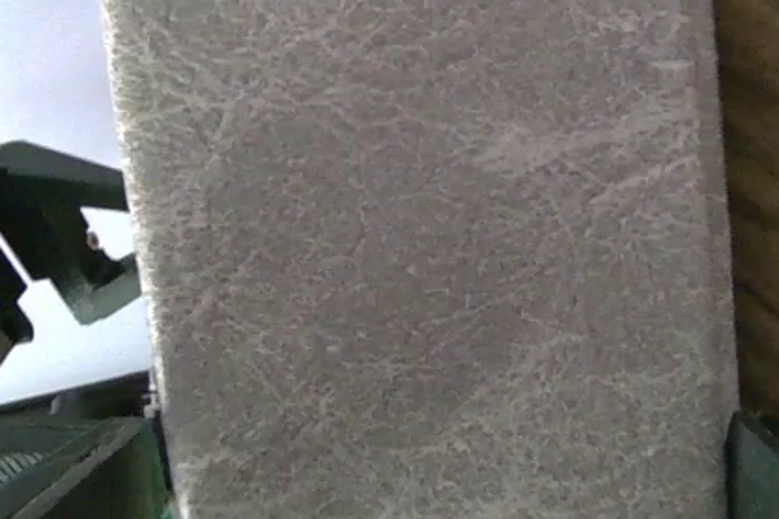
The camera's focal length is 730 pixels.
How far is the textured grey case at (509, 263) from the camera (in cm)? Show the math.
Real span ≈ 7.0 cm
Endpoints: (146, 287), (728, 250)
Apparent span = √((728 - 146)² + (287 - 250)²) = 583 px
Depth = focal length × real span / apparent span = 730 × 7.0 / 583 = 8.8 cm
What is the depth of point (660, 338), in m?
0.086
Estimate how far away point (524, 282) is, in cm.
8.6
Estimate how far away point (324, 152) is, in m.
0.084
